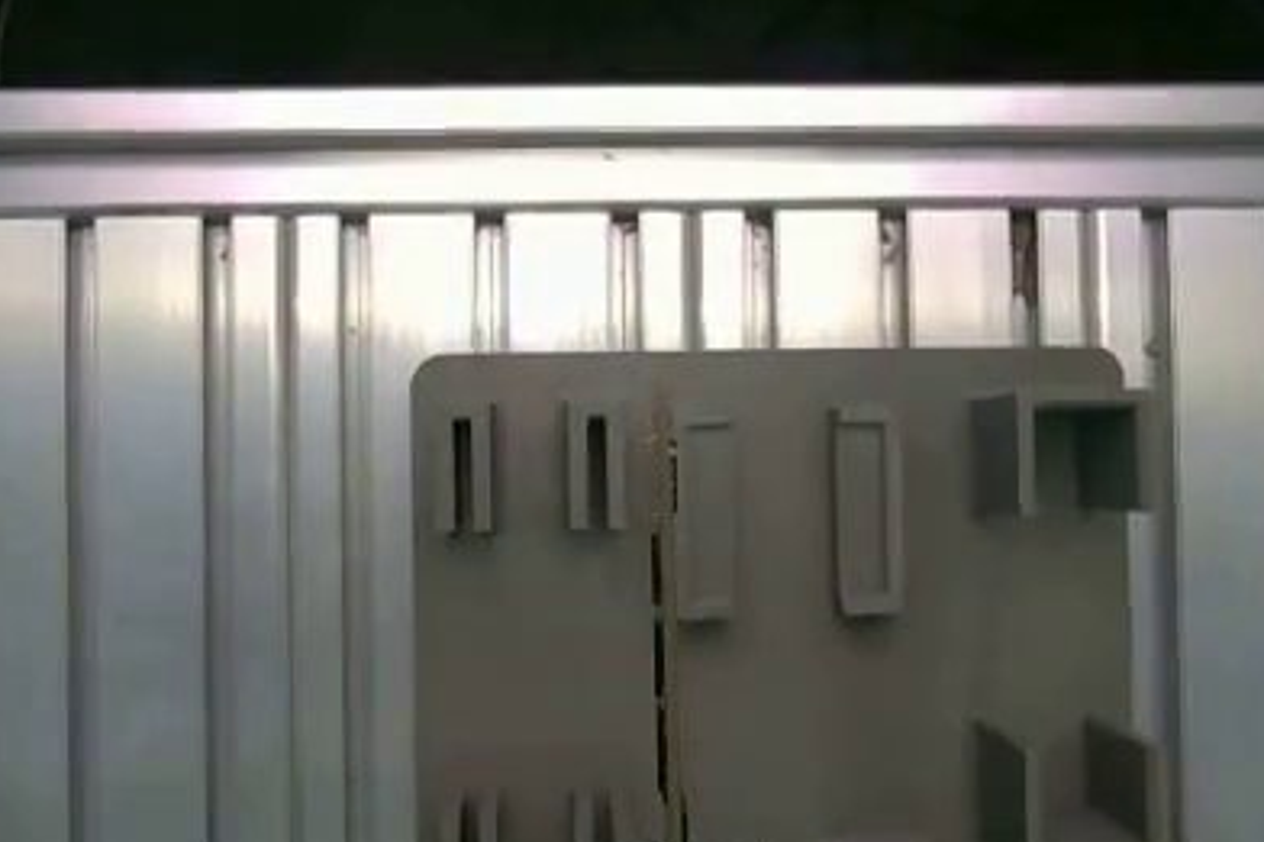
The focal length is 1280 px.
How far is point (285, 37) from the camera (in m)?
1.207
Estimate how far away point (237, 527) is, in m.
0.372
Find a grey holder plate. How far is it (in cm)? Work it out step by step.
Location: (778, 708)
Edges: (417, 688), (1126, 679)
Size in the image = sqrt((1126 - 417)**2 + (688 - 679)**2) = 709 px
Real size ~ 20.6 cm
Distance from the camera = focal length * real size / size in the image = 1280 * 20.6 / 709 = 37.2 cm
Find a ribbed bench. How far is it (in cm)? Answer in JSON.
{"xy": [53, 595], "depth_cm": 36.9}
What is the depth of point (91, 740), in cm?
36.9
